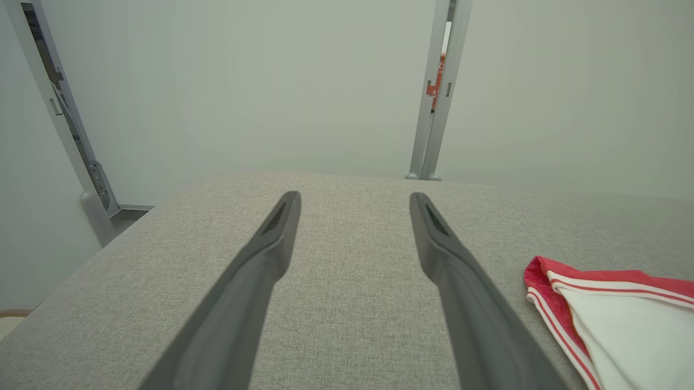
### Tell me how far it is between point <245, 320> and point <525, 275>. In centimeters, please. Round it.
29 cm.

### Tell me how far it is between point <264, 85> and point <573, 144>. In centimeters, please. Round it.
87 cm.

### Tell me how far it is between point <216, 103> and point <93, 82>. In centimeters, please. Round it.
34 cm.

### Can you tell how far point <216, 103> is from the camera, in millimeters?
715 mm.

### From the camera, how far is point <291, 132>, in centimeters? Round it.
75 cm.

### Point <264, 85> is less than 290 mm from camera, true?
No.

